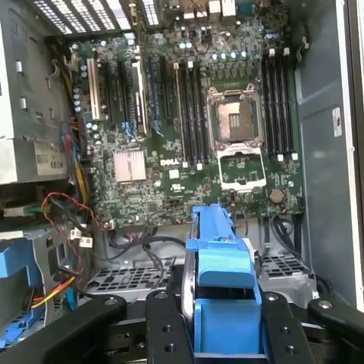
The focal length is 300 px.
* **measured depth of the motherboard at [195, 114]:** 43.3 centimeters
* **point [153, 279] distance from lens:** 39.9 centimeters
* **point [304, 247] z-depth:** 44.8 centimeters
* **point [298, 324]/point [191, 170] closer to camera:** point [298, 324]
